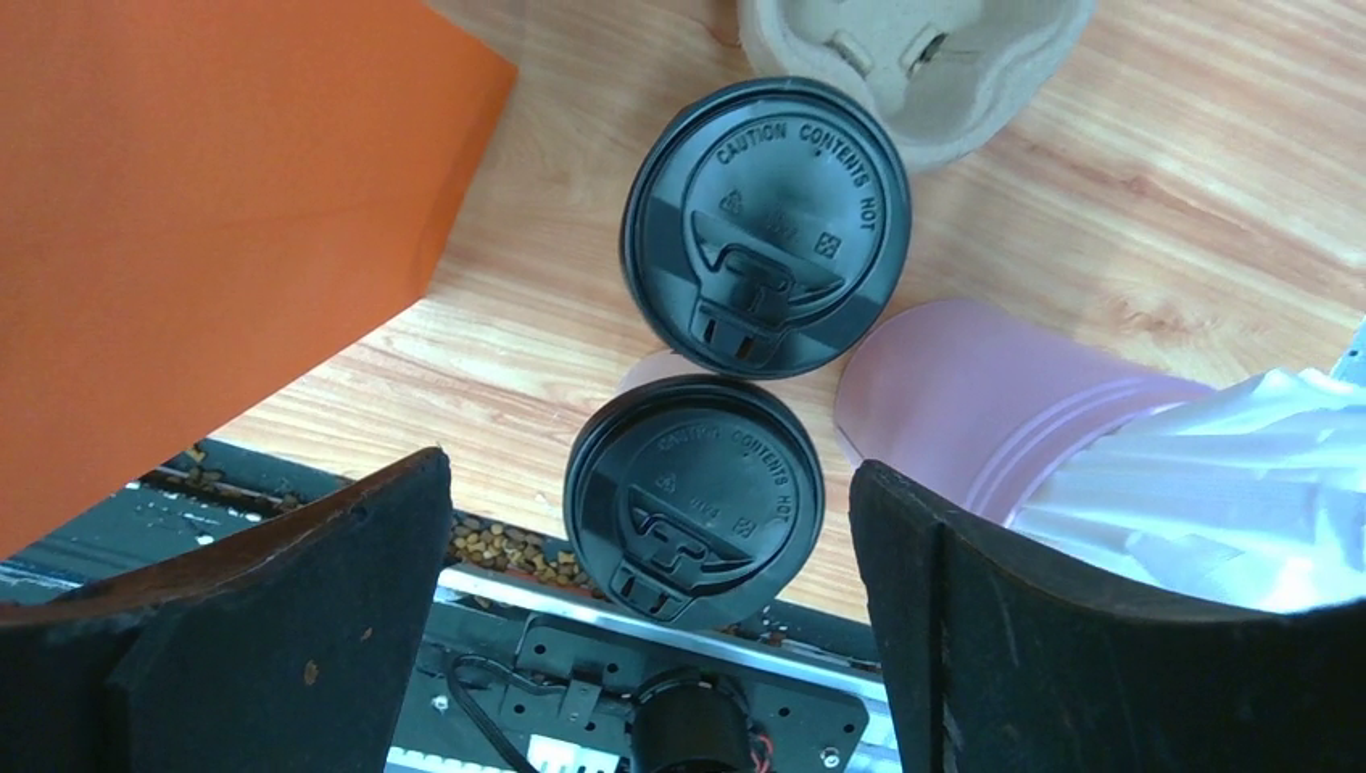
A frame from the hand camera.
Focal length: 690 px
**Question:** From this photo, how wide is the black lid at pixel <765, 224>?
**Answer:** Edge to edge, the black lid at pixel <765, 224> spans 8.3 centimeters.

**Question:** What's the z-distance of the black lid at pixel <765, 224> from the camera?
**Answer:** The distance between the lens and the black lid at pixel <765, 224> is 20.2 centimeters.

